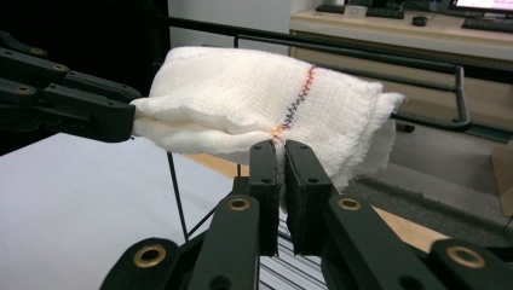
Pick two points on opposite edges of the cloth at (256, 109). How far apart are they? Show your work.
Physical span: about 14.2 cm
Endpoints: (152, 86), (392, 141)
Apparent span = sqrt((392 - 152)^2 + (141 - 86)^2) = 246 px
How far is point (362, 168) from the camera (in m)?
0.143
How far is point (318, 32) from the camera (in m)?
1.242
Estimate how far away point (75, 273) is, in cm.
32.4
